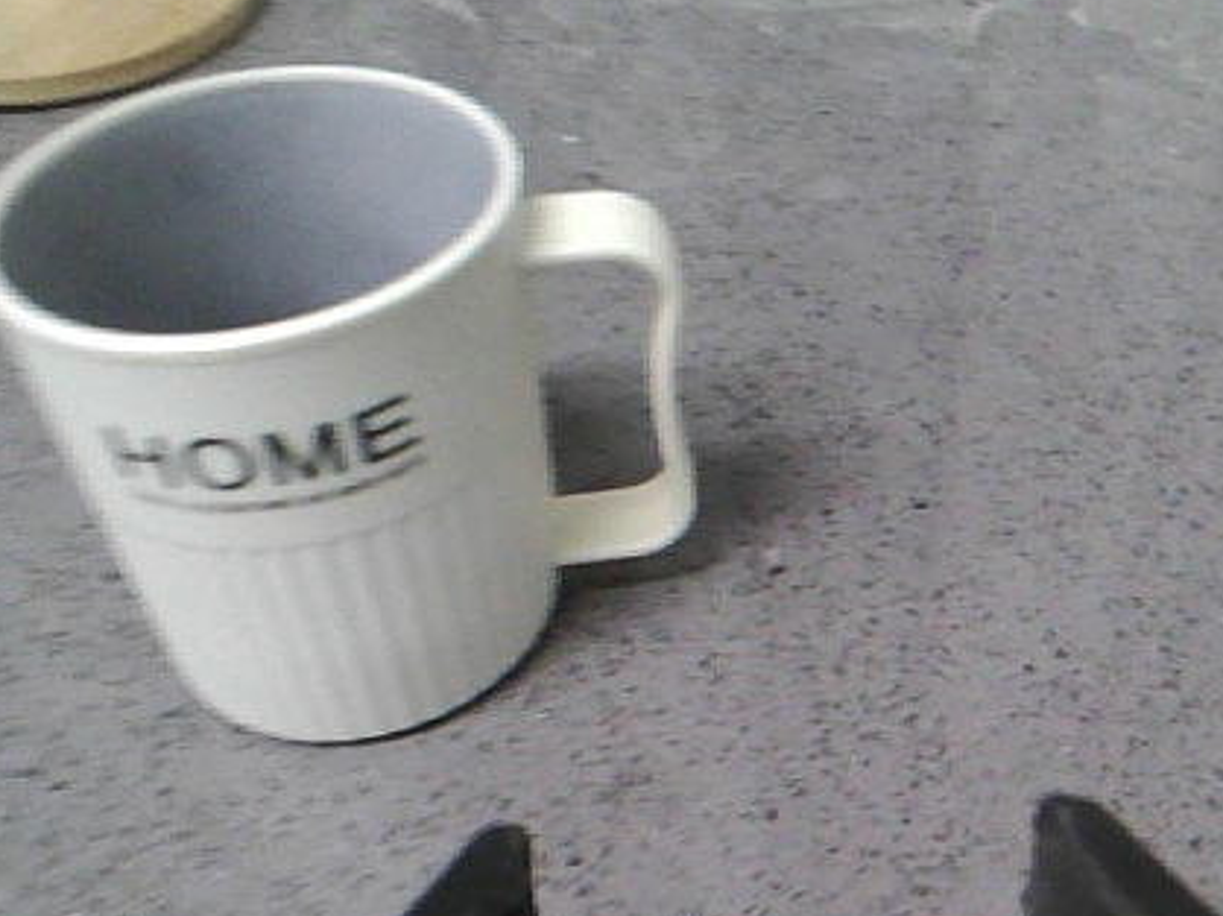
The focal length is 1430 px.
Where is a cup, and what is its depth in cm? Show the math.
Pixel: (247, 282)
Edge pixels: (220, 76), (529, 648)
Size in the image = sqrt((529 - 220)**2 + (648 - 76)**2) = 650 px
Physical size ~ 11.3 cm
Distance = focal length * physical size / size in the image = 1430 * 11.3 / 650 = 24.9 cm
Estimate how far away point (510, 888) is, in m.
0.108
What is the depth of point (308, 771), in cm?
25.8
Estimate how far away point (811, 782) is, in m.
0.253
